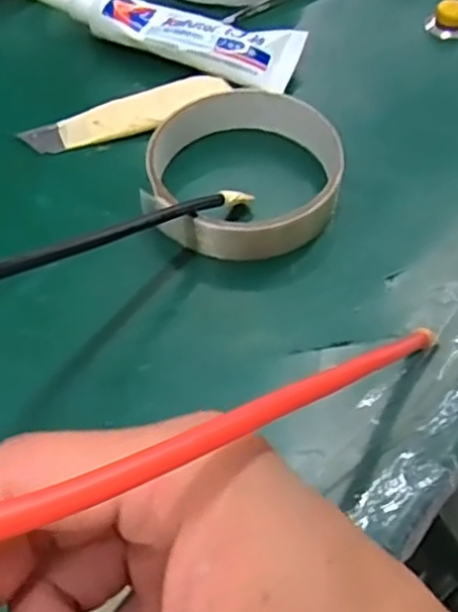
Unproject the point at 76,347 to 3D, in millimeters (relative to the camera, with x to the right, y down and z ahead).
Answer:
(-59, 16, 275)

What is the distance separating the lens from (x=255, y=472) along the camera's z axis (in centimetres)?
14.3

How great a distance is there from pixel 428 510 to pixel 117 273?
147 mm

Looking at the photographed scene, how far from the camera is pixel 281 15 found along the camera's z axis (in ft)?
1.29

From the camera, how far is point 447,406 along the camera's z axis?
0.25 m

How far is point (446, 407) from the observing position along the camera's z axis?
0.819 ft

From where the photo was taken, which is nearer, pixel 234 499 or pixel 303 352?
pixel 234 499

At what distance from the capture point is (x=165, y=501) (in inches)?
5.51

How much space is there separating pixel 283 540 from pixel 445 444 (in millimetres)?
125

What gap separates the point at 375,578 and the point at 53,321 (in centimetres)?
17.3

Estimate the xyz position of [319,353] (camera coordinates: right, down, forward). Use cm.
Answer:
(3.4, 1.8, 27.3)

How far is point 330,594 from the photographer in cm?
13.8

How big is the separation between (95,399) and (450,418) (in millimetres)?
126

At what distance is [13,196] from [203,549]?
0.22 m

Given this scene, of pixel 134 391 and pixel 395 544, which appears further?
pixel 134 391

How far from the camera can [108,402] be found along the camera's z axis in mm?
263

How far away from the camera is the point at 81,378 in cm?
26.9

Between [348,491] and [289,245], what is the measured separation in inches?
4.23

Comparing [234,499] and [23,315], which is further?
[23,315]

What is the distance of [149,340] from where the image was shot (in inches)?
11.02

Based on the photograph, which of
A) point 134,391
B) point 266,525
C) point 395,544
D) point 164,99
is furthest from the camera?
point 164,99

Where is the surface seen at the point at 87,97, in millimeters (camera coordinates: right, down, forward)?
(-71, -104, 361)

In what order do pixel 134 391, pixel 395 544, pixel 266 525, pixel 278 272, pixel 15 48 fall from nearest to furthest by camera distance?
pixel 266 525
pixel 395 544
pixel 134 391
pixel 278 272
pixel 15 48
